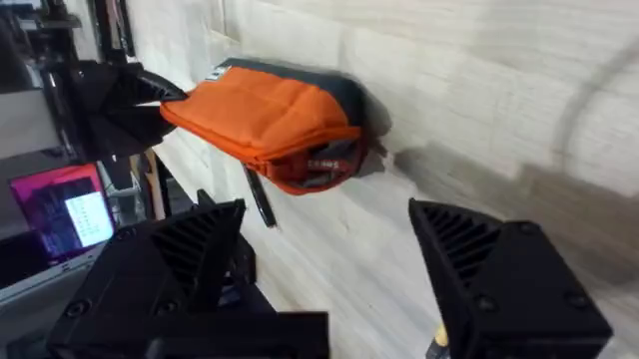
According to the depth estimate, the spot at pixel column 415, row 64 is 22.2 cm from the camera.
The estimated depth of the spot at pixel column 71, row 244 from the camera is 206.4 cm.
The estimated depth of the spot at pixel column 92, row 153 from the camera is 36.8 cm.
